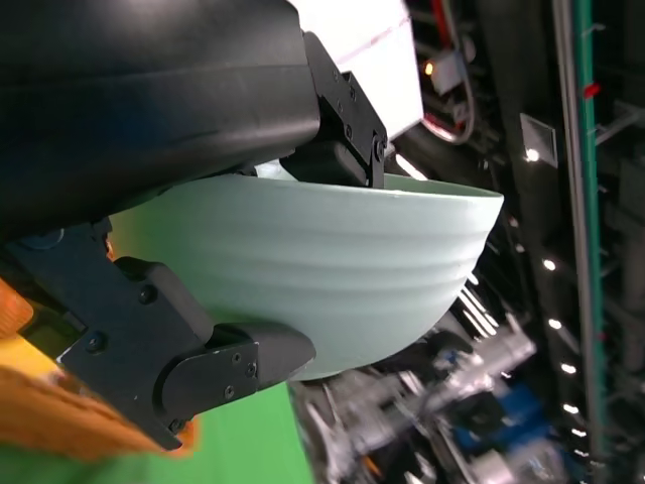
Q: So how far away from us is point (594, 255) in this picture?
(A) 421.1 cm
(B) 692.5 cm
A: A
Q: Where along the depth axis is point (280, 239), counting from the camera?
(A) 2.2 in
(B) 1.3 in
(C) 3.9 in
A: C
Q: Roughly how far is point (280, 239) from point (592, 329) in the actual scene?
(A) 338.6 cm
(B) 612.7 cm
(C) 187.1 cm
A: B
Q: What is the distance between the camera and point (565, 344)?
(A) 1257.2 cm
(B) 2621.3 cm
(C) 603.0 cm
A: C
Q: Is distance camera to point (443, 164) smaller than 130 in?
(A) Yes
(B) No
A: B
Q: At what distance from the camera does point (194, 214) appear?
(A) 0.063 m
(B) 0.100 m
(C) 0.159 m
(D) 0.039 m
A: B
